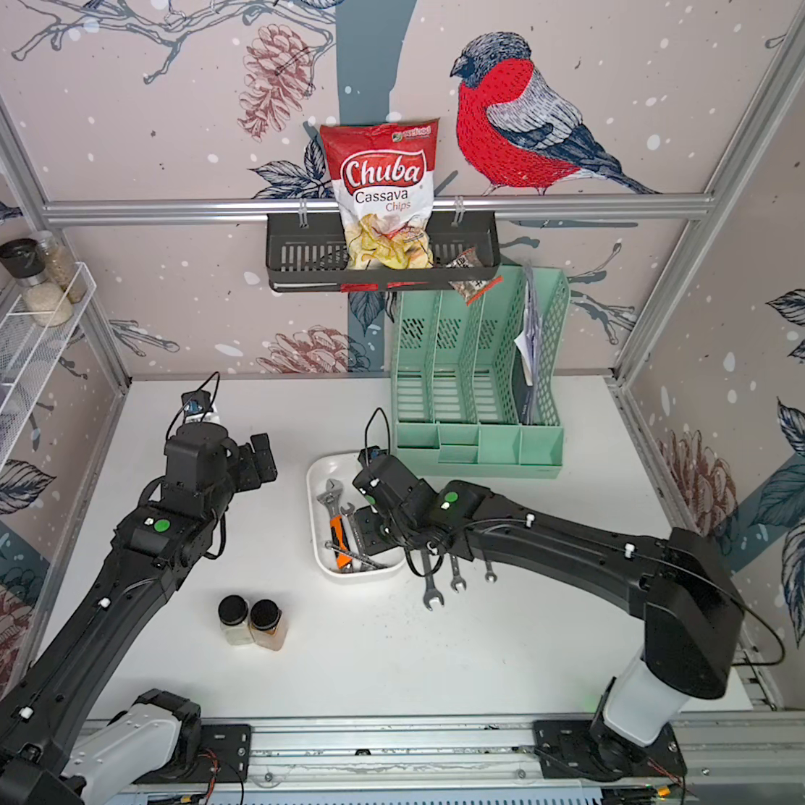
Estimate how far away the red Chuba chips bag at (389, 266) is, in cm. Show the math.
Endpoints: (347, 267), (431, 265)
Physical size ≈ 14.4 cm
Size in pixels = √((431 - 347)² + (267 - 265)²) = 84 px
Focal length ≈ 530 px
Distance = focal length · physical size / size in pixels = 530 · 14.4 / 84 = 90.9 cm
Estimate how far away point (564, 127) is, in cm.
88.3
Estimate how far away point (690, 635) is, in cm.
43.4
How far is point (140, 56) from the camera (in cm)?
79.4
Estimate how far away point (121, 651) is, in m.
0.48
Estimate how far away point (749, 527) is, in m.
0.90
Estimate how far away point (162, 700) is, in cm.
66.5
